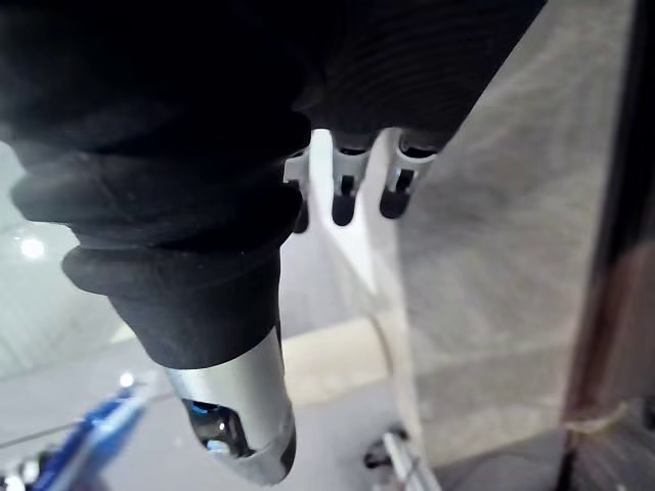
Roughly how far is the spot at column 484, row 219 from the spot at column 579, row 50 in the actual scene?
Straight-line distance, the spot at column 484, row 219 to the spot at column 579, row 50: 114 millimeters.
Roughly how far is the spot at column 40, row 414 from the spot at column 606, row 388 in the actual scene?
Straight-line distance, the spot at column 40, row 414 to the spot at column 606, row 388: 1337 millimeters.
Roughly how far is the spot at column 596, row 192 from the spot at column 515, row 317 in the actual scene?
Straight-line distance, the spot at column 596, row 192 to the spot at column 515, row 317: 115 millimeters.
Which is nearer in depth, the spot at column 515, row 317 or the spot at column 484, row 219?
When the spot at column 515, row 317 and the spot at column 484, row 219 are compared by distance to the camera, the closer is the spot at column 484, row 219.
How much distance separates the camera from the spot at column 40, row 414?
From the look of it, the spot at column 40, row 414 is 922 millimeters from the camera.
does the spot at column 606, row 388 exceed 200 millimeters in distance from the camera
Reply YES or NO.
YES.
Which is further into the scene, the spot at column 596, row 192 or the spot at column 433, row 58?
Comparing the spot at column 596, row 192 with the spot at column 433, row 58, the object at greater depth is the spot at column 596, row 192.
